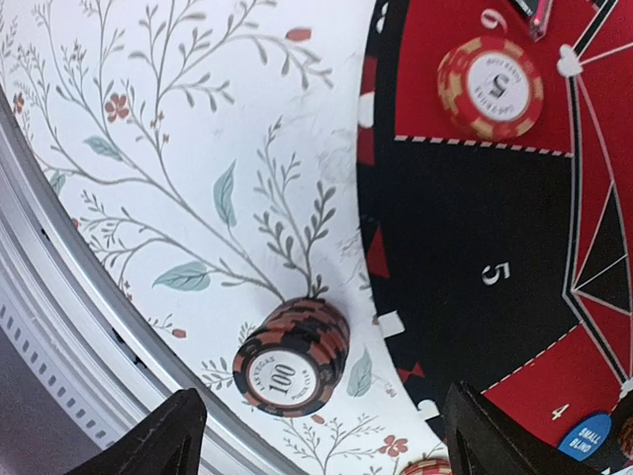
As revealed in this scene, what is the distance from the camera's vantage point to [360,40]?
0.126m

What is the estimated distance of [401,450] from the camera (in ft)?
0.545

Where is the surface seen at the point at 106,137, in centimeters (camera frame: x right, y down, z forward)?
(-10.8, -5.0, 14.4)

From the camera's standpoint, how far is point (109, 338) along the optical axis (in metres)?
0.168

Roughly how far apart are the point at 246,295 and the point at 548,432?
205 mm

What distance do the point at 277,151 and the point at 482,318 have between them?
12.0 centimetres

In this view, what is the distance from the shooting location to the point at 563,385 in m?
0.147

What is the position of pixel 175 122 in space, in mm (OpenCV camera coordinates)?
(-65, -52, 140)

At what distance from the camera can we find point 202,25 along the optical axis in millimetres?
129

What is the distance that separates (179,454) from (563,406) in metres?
0.207

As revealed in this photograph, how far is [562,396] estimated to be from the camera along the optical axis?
0.149 m

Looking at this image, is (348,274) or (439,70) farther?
(348,274)

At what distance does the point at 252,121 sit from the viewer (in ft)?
0.449

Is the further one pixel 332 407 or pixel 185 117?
pixel 332 407

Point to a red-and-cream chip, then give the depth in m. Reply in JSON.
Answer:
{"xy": [492, 86], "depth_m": 0.105}

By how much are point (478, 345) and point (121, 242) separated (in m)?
0.187

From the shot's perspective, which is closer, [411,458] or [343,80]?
[343,80]

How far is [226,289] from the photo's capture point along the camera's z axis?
6.04 inches
